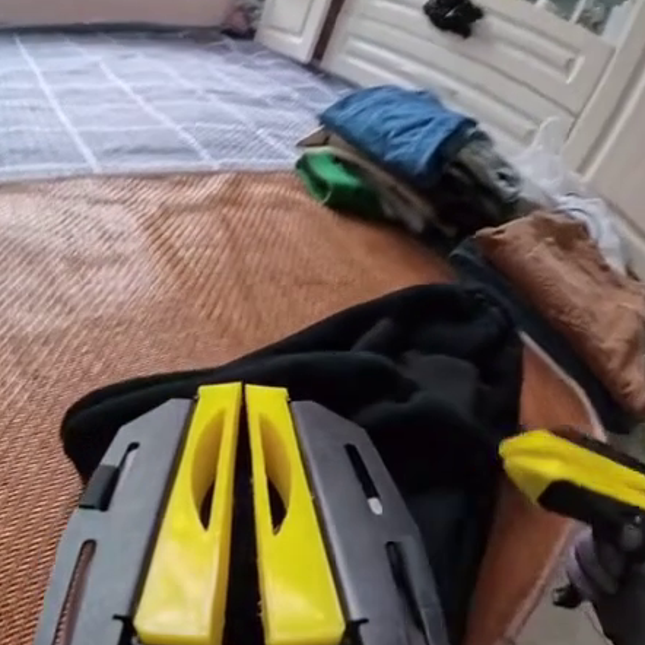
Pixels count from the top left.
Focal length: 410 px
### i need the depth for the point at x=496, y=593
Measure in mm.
333 millimeters

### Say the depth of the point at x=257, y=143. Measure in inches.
37.1 inches

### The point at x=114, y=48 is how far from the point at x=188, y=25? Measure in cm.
86.9 centimeters

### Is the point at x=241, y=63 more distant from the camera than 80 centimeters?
Yes

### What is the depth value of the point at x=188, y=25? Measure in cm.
208.8 centimeters

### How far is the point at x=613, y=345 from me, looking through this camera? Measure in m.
0.621 meters

